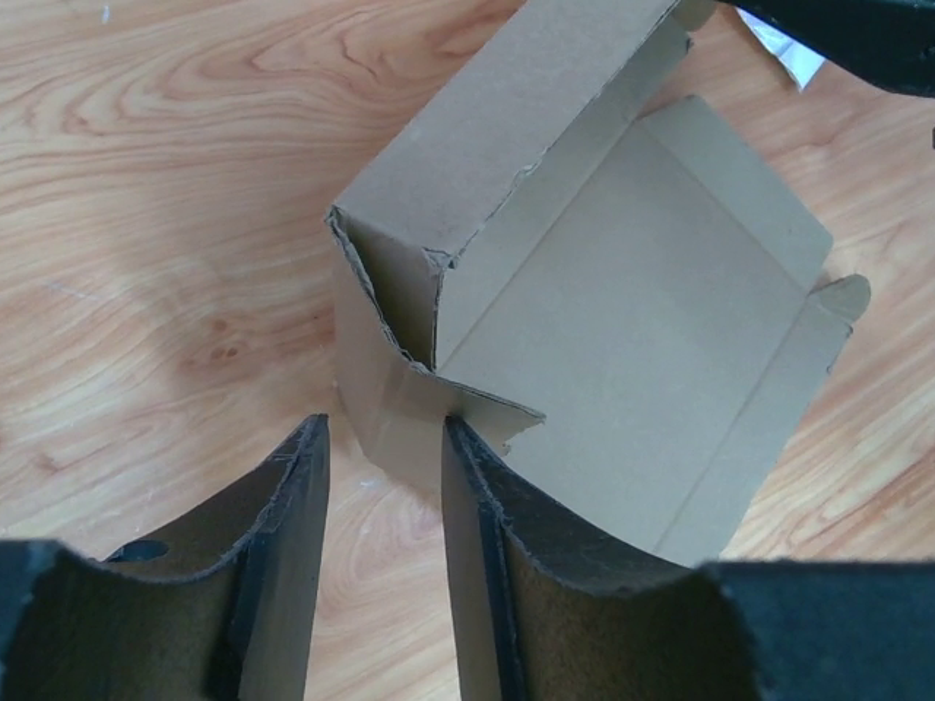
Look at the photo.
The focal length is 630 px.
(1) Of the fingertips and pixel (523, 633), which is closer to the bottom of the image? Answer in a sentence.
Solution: Pixel (523, 633) is closer to the bottom edge than the fingertips.
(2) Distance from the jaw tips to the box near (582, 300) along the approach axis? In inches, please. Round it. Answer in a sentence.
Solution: The along-axis distance from the fingertips to the box near (582, 300) works out to 5 in.
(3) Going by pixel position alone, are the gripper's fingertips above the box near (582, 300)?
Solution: No.
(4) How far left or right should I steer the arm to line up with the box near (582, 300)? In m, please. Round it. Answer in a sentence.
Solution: The lateral move that lines the hand up with the box near (582, 300) is 0.09 m to the right.
